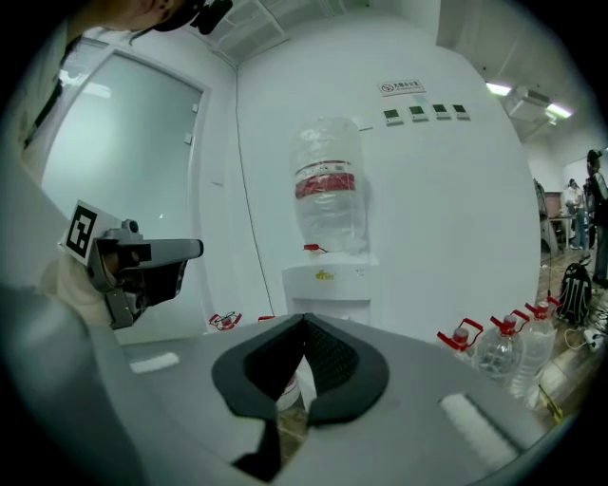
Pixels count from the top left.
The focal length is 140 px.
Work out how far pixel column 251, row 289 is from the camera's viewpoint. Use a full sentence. Pixel column 251, row 289 appears at a camera distance of 92.1 cm.
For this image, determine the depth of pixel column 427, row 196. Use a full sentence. Pixel column 427, row 196 is at a depth of 49.4 cm.
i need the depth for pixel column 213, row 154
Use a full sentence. The scene depth at pixel column 213, row 154 is 89.7 cm.
